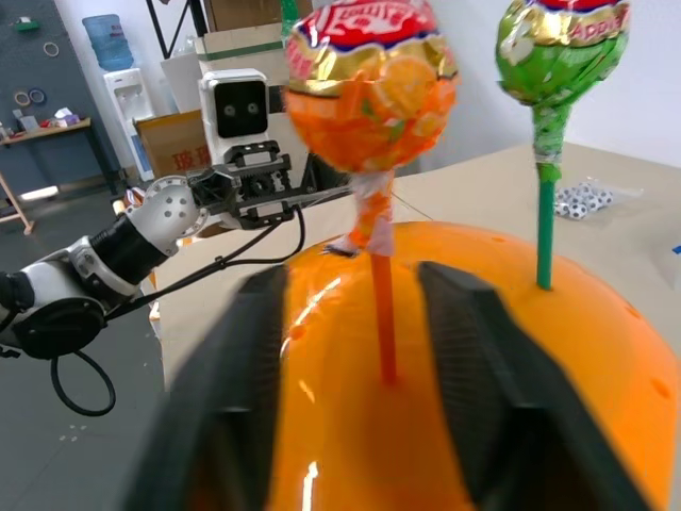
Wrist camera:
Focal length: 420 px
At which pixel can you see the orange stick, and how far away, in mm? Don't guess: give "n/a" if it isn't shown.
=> <386, 325>, 125 mm
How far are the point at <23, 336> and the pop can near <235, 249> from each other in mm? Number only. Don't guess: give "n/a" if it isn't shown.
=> n/a
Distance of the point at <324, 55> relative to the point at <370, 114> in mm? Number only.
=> 18
